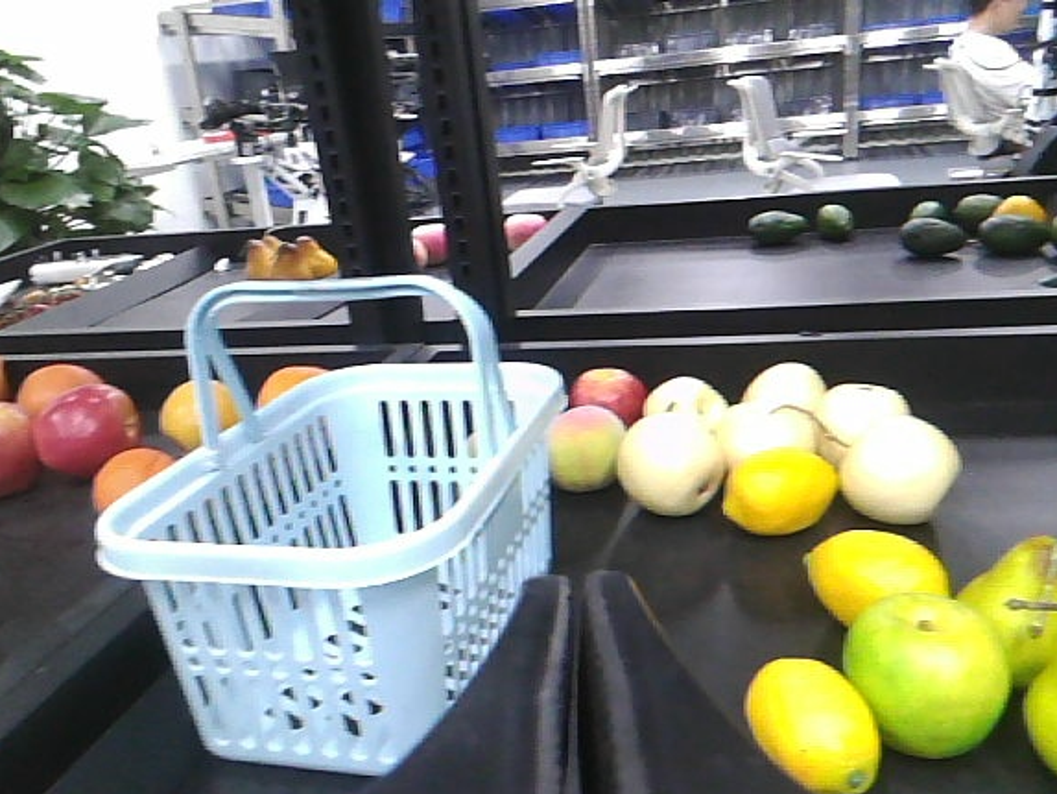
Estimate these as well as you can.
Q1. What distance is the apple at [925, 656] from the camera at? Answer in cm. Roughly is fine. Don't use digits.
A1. forty-five centimetres

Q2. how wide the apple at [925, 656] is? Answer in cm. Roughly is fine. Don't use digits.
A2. seven centimetres

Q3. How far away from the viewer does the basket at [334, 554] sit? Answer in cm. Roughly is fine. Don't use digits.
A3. forty-one centimetres

